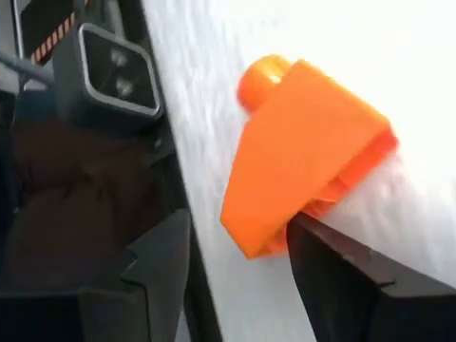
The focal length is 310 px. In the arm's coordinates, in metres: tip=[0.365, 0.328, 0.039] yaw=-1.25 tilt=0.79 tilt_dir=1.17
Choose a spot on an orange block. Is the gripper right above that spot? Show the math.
Orange block: pixel (318, 138)
Going straight down, the gripper lands at: (243, 222)
Offset right in the image ≈ 0.027 m
Offset up in the image ≈ 0.028 m
Image right, in the arm's axes = (cos(yaw), sin(yaw)) = (cos(-1.25), sin(-1.25)) = (0.315, -0.949)
Image up, in the arm's axes = (-sin(yaw), cos(yaw)) = (0.949, 0.315)
Move = offset right * image right + offset up * image up = 0.027 * (0.315, -0.949) + 0.028 * (0.949, 0.315) = (0.035, -0.017) m
Goal = tip + move = (0.365, 0.328) + (0.035, -0.017) = (0.400, 0.311) m
Length of the move = sqrt(0.035^2 + (-0.017)^2) = 0.039 m
Lined up (within 0.02 m)? 0.039 >= 0.02, so no
